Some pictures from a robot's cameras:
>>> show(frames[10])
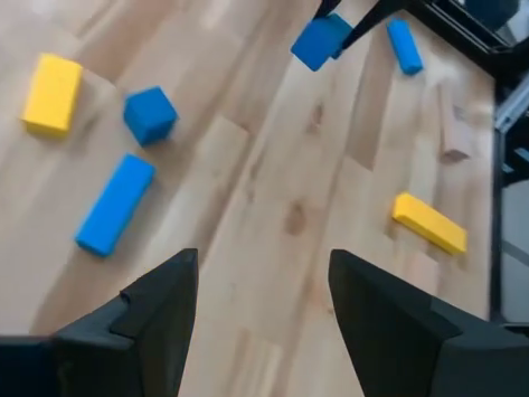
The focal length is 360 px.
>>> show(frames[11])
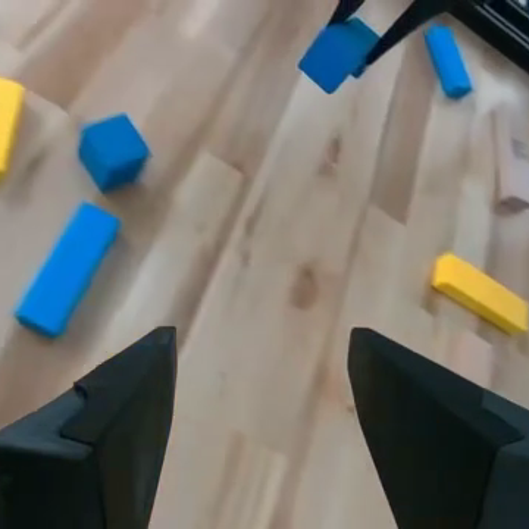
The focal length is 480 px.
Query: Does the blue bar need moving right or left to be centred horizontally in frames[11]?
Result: right
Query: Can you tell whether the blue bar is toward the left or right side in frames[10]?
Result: left
